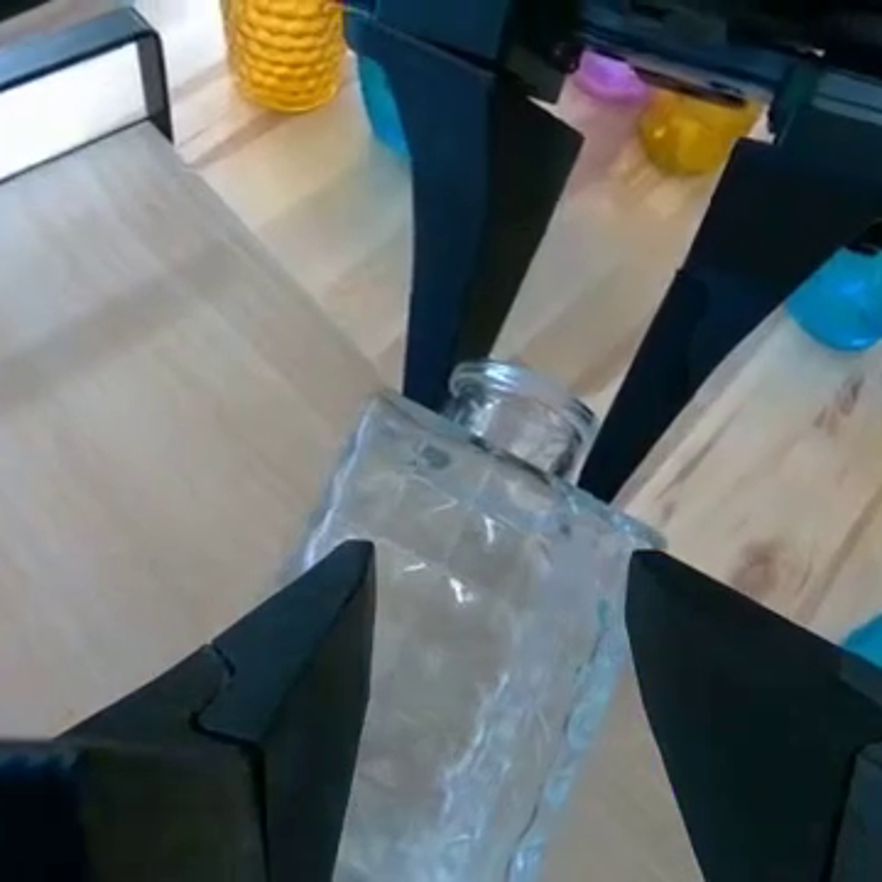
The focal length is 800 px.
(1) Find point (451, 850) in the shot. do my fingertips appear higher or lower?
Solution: higher
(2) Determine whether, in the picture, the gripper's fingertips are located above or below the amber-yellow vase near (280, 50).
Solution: below
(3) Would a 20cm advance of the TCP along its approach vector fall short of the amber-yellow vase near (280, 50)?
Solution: yes
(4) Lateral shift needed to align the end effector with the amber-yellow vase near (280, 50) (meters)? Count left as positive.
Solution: +0.092
